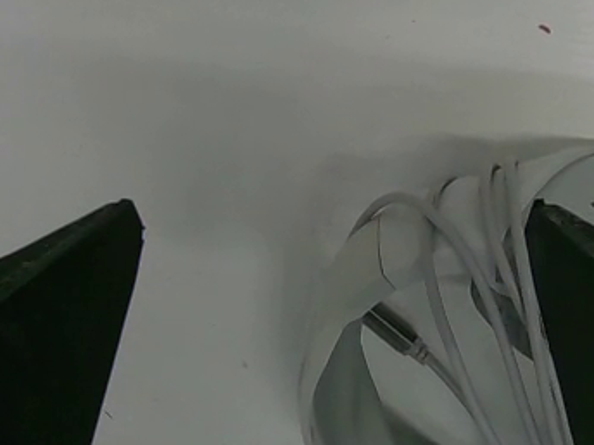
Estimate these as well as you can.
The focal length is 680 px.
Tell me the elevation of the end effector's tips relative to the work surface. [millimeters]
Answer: 151
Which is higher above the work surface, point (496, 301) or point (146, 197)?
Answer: point (496, 301)
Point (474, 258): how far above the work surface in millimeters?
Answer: 77
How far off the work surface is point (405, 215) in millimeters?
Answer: 62
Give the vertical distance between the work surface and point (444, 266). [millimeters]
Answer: 75
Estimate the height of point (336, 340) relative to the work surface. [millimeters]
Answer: 70
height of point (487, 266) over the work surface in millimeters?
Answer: 76
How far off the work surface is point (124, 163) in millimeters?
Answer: 0
